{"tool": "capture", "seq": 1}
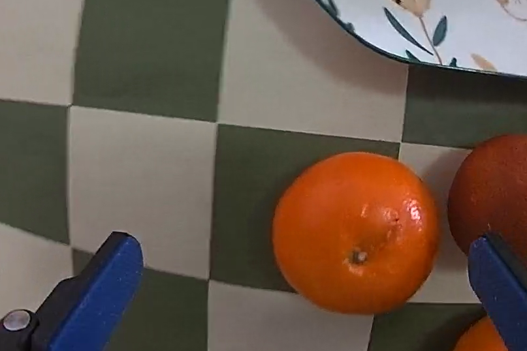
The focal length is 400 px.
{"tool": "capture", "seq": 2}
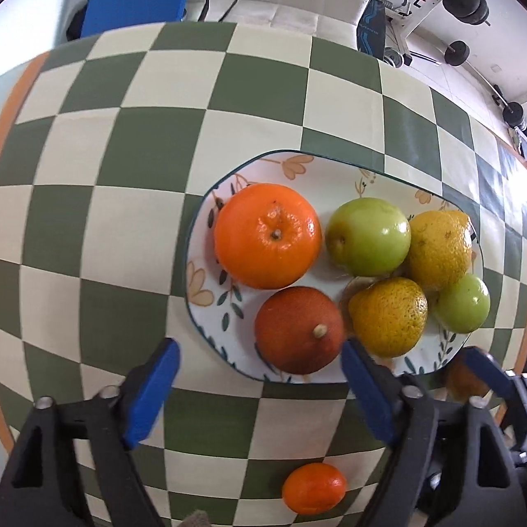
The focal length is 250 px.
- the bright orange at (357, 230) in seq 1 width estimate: 0.058 metres
